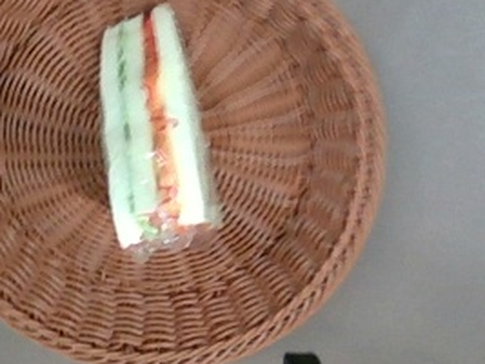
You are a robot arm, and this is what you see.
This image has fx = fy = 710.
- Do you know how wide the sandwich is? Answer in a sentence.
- The span of the sandwich from edge to edge is 5.6 centimetres.
